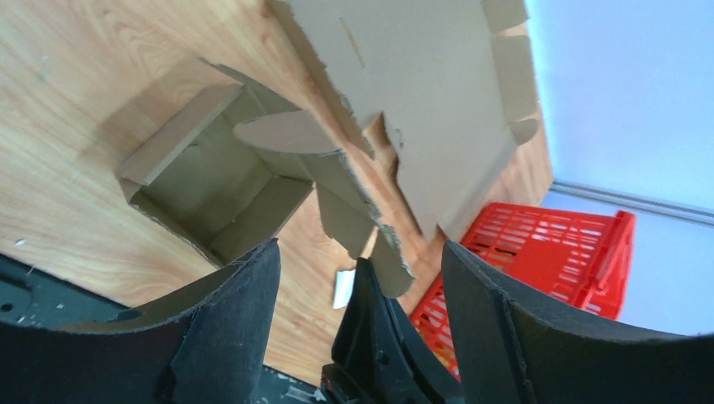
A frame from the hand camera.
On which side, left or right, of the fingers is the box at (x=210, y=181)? left
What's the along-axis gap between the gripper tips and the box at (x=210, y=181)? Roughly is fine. 6 inches
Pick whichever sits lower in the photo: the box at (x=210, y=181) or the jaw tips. the jaw tips
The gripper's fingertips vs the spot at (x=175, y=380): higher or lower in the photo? higher
